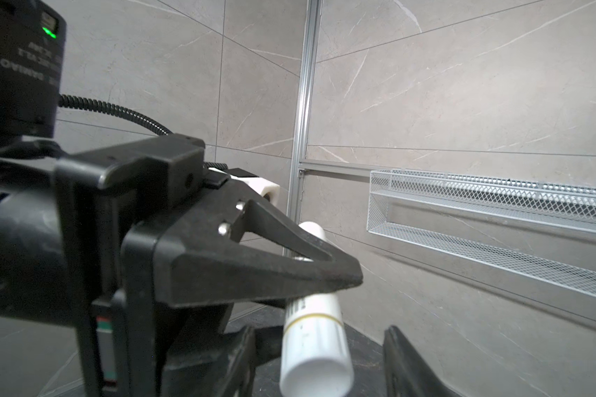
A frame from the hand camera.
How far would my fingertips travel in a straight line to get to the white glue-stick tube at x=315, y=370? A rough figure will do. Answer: Roughly 2cm.
